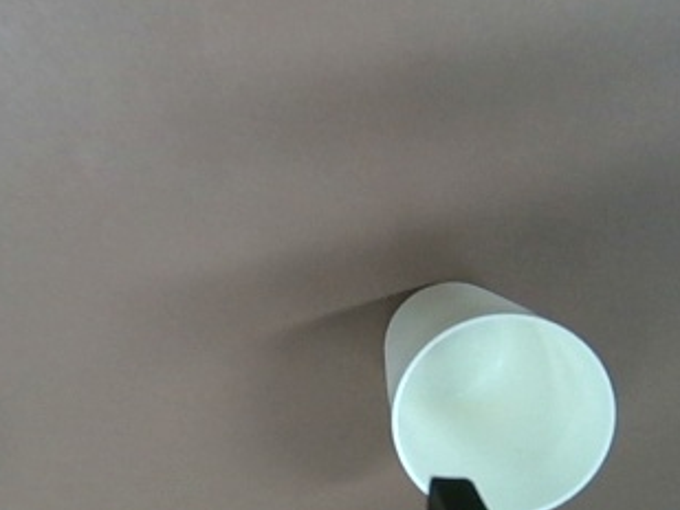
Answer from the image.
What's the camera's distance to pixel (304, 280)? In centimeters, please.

Around 37.6 cm.

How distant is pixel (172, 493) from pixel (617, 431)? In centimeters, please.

Around 20.4 cm.

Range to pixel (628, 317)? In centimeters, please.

Around 40.0 cm.

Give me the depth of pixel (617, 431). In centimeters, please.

Around 41.1 cm.

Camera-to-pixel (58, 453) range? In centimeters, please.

Around 37.6 cm.

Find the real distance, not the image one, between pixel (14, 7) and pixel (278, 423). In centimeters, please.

Around 21.4 cm.

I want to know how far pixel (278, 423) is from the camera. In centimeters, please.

Around 38.8 cm.

